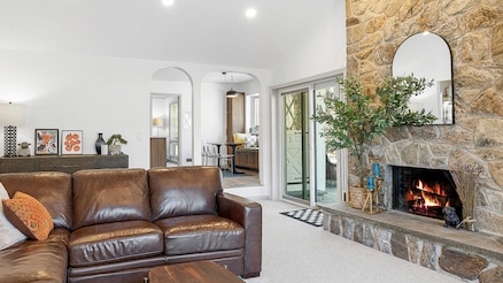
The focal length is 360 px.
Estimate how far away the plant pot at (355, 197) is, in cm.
427.5
